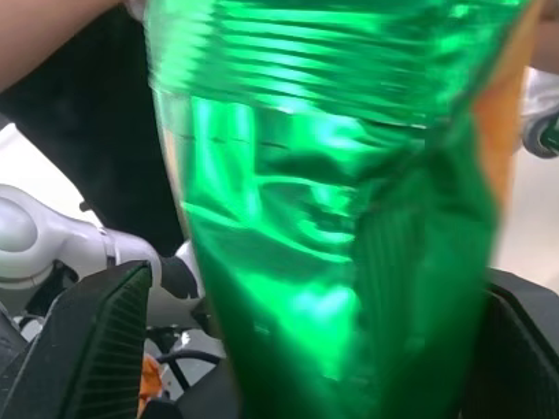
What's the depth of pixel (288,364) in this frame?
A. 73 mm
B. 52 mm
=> A
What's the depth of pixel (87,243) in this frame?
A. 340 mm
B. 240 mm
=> A
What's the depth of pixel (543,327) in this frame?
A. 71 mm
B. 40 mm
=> A
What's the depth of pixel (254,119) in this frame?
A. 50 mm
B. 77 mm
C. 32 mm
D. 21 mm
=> B
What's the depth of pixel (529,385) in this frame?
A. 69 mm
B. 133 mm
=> A
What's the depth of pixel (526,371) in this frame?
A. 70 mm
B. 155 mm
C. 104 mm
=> A
